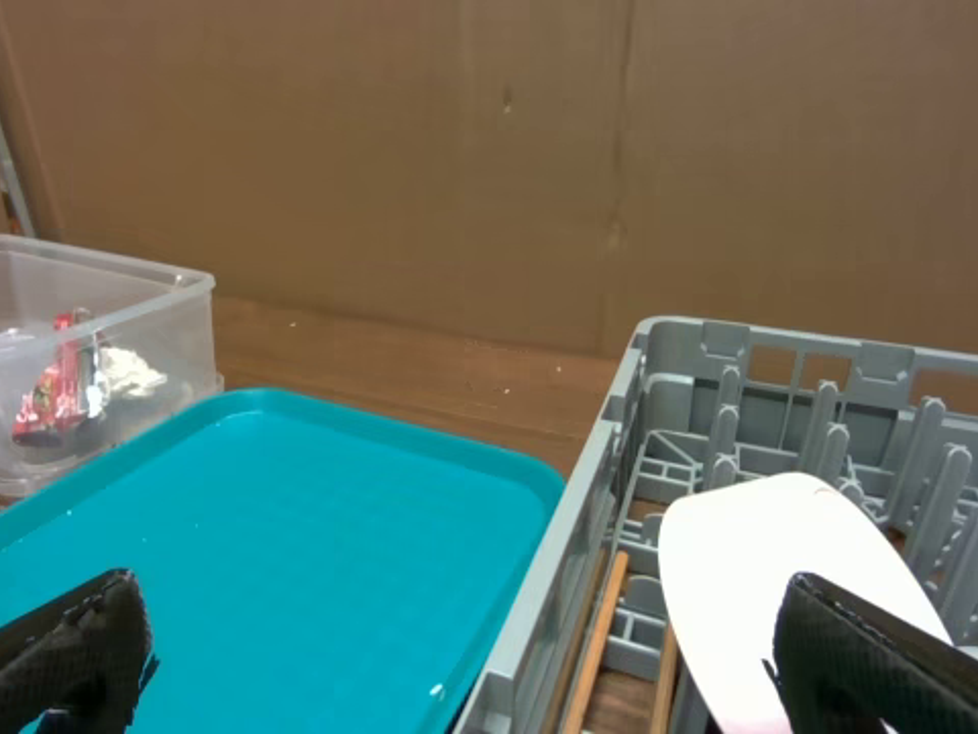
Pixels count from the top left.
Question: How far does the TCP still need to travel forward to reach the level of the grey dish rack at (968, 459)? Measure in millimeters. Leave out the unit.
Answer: 197

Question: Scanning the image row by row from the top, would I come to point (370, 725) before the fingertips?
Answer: no

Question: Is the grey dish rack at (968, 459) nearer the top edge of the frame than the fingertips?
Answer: yes

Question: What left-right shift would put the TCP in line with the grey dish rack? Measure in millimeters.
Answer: right 244

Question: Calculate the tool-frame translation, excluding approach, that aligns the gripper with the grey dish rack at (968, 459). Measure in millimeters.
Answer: right 244, then down 101

